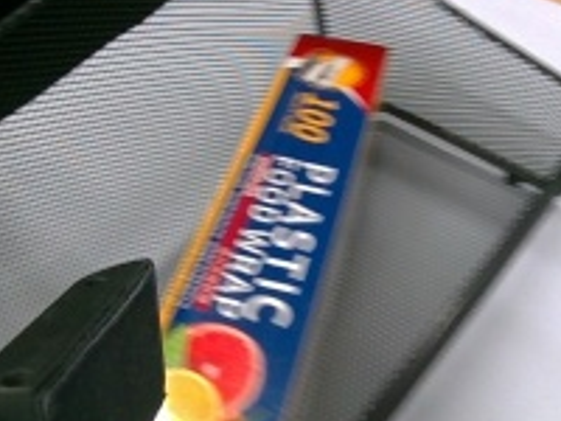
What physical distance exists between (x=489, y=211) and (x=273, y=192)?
145 mm

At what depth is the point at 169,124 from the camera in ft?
1.396

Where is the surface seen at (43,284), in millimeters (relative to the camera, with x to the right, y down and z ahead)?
(-137, 44, 366)

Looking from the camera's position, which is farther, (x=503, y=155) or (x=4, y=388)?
(x=503, y=155)

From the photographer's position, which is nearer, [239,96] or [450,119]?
[450,119]

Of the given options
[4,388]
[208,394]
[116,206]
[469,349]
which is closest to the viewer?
[4,388]

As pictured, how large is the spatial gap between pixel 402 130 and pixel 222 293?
19.9 cm

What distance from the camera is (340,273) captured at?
32.4cm

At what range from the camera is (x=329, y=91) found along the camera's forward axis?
0.283 m

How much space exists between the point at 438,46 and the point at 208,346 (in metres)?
0.196

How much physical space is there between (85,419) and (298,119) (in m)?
0.214

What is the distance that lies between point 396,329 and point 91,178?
0.226m

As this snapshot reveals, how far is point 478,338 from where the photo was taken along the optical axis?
0.950 ft

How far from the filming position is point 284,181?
251 mm

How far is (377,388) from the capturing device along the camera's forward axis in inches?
11.16

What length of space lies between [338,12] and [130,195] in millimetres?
169

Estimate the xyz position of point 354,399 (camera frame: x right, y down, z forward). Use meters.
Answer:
(0.035, 0.090, 0.282)

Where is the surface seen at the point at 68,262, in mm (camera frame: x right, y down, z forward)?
(-124, 31, 372)

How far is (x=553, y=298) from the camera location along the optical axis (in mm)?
293

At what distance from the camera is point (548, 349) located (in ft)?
0.915

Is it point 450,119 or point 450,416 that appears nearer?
point 450,416

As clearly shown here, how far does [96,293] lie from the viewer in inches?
3.35

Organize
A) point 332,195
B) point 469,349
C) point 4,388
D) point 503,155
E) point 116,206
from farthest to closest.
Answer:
point 116,206
point 503,155
point 469,349
point 332,195
point 4,388
